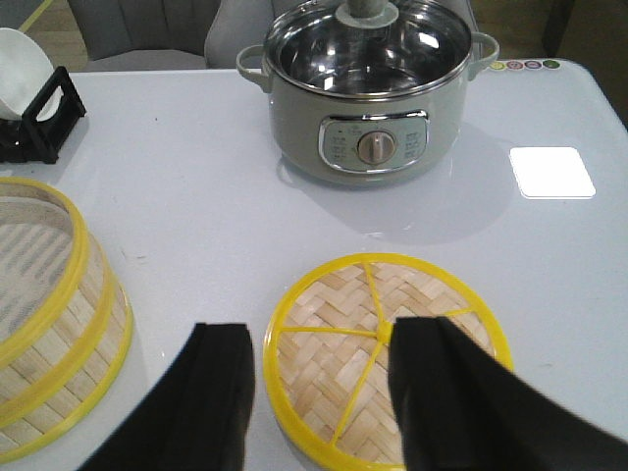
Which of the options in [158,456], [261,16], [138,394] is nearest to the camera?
[158,456]

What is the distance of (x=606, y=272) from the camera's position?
51.0 centimetres

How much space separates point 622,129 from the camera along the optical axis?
0.666 meters

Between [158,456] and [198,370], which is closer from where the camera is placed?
[158,456]

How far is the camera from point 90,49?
1.409 metres

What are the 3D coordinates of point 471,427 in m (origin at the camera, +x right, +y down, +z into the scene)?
(0.027, 0.034, 0.081)

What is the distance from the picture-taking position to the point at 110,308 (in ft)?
1.438

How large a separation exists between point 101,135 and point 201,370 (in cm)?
69.4

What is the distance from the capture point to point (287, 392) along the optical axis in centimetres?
41.6

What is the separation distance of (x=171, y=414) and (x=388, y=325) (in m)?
0.369

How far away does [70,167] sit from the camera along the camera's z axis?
2.174ft

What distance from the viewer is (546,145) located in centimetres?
65.0

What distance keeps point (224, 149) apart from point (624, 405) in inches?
21.06

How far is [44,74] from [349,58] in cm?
42.9

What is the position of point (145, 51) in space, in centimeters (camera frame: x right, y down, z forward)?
(-48.2, -50.4, 142.3)

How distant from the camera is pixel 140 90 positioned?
0.784 metres

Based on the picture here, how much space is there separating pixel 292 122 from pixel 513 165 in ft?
0.968

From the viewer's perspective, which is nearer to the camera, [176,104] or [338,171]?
[338,171]

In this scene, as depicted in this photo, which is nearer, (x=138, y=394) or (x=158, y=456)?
(x=158, y=456)

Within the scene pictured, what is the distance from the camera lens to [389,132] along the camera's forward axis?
1.685ft

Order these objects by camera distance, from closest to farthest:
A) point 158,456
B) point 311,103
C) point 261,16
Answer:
point 158,456 → point 311,103 → point 261,16

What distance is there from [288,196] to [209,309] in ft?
0.591

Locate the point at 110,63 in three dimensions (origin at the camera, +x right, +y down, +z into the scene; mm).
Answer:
(-570, -458, 1387)
